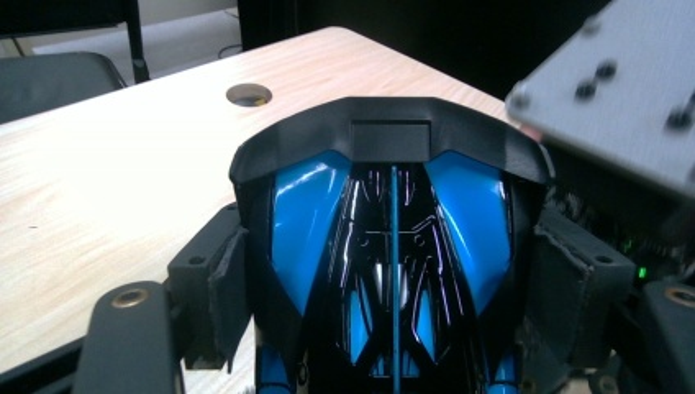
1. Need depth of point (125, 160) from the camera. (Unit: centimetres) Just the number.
29.8
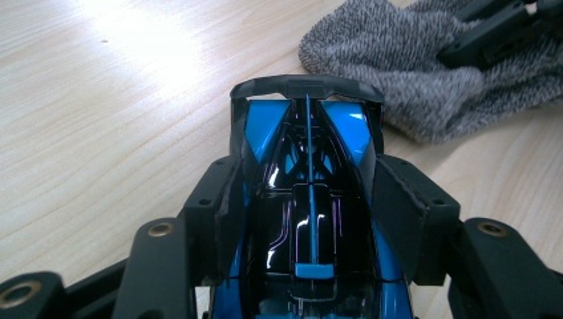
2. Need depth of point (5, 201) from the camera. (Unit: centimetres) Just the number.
13.1
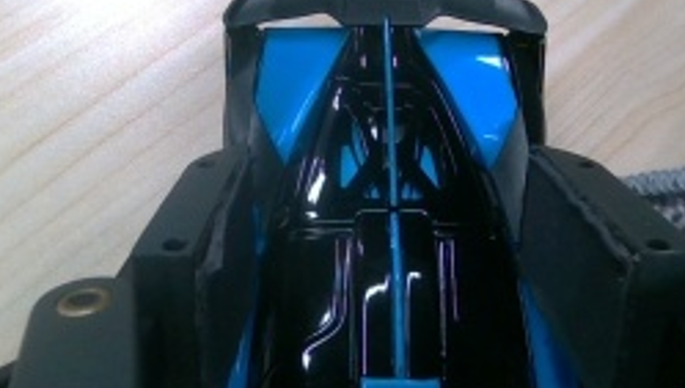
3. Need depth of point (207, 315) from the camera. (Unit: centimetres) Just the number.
7.1
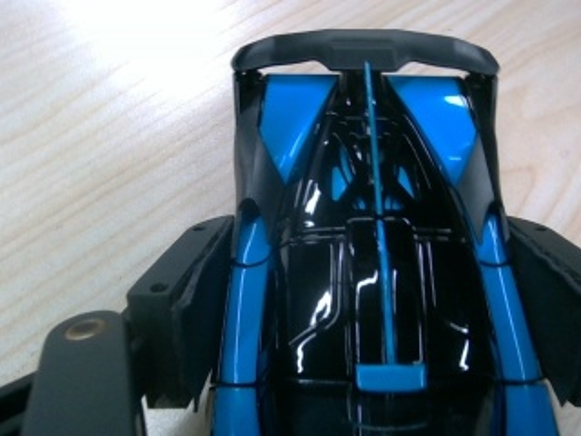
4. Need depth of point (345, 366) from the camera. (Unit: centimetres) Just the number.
6.5
